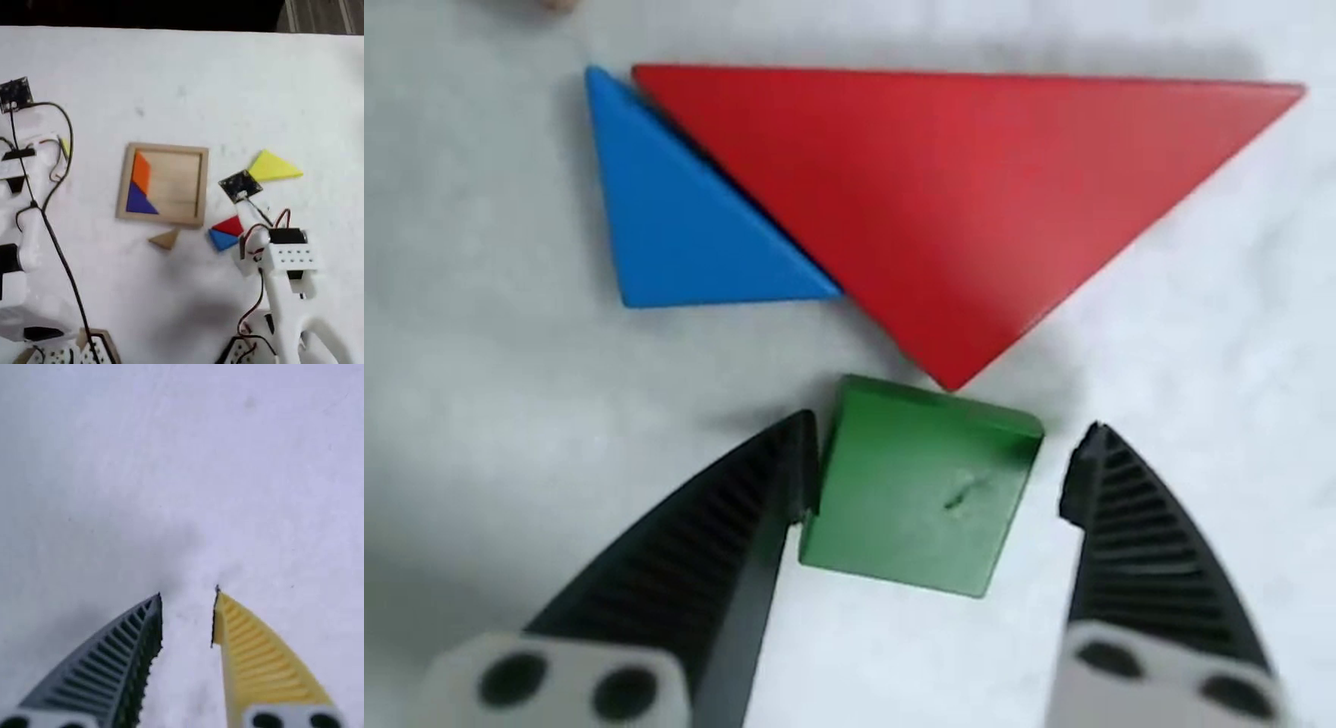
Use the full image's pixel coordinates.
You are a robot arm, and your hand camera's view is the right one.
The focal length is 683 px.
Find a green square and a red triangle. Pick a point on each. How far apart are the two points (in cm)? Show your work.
Green square: pixel (919, 508), depth ~ 12.0 cm
Red triangle: pixel (972, 199), depth ~ 10.4 cm
Offset in the image plane ~ 5.1 cm
Depth offset = 12.0 - 10.4 = 1.6 cm
Distance = sqrt(offset in the image plane**2 + depth offset**2) = sqrt(5.1**2 + 1.6**2) = 5.3 cm
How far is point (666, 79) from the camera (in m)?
0.097
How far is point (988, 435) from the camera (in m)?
0.116
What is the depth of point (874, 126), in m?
0.100
